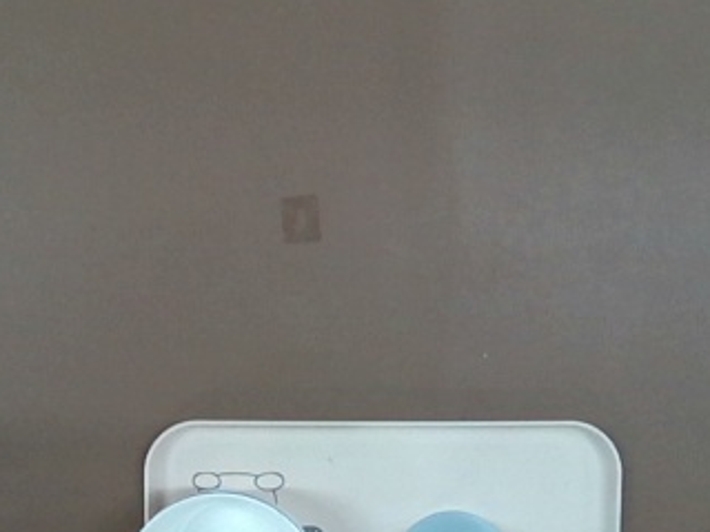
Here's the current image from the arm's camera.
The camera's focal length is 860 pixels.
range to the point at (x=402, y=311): 55.8 centimeters
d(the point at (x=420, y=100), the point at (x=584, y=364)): 20.0 centimeters
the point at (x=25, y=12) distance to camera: 55.6 centimeters
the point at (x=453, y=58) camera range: 57.0 centimeters
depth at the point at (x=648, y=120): 57.5 centimeters
